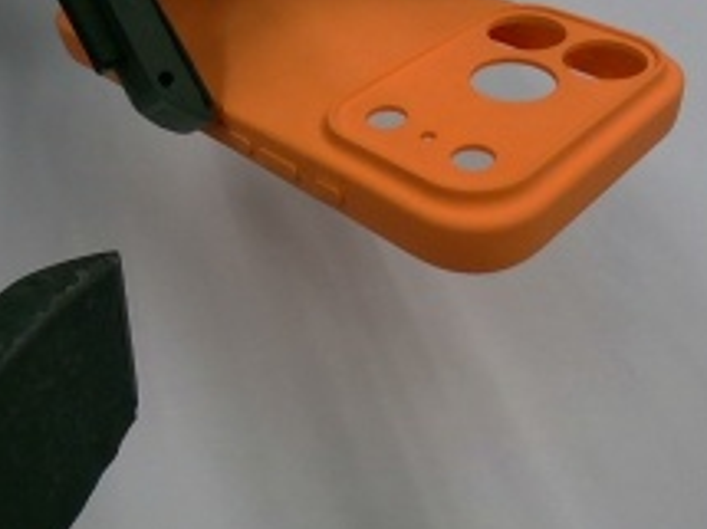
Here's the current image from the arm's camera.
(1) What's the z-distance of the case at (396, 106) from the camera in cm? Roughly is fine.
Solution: about 13 centimetres
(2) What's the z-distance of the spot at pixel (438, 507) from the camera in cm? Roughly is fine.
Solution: about 19 centimetres
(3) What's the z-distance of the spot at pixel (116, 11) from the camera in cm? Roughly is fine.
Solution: about 13 centimetres
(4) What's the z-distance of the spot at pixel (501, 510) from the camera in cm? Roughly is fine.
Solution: about 19 centimetres
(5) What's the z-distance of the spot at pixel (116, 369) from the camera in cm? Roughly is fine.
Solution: about 9 centimetres
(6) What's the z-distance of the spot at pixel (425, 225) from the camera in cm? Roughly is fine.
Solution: about 12 centimetres
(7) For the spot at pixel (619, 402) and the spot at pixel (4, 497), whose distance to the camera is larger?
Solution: the spot at pixel (619, 402)
